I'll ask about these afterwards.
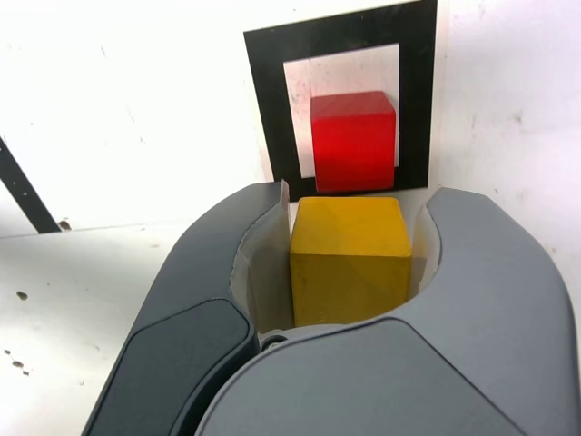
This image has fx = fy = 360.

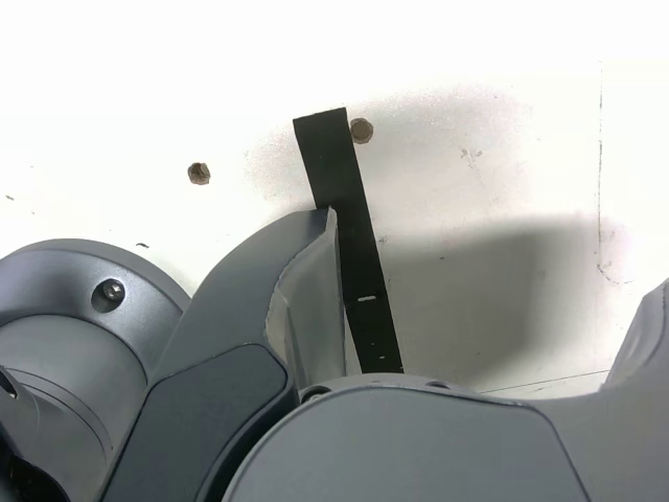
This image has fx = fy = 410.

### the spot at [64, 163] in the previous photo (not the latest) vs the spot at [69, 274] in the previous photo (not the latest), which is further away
The spot at [69, 274] in the previous photo (not the latest)

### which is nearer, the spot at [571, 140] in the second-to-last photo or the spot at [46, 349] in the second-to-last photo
The spot at [571, 140] in the second-to-last photo

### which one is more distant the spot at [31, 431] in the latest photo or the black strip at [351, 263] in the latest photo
The black strip at [351, 263] in the latest photo

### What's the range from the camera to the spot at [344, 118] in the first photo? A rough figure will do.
~17 cm

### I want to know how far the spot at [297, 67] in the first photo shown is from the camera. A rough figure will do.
~19 cm

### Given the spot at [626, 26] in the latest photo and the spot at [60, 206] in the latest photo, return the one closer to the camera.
The spot at [626, 26] in the latest photo

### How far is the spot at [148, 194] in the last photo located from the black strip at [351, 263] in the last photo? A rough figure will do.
~9 cm

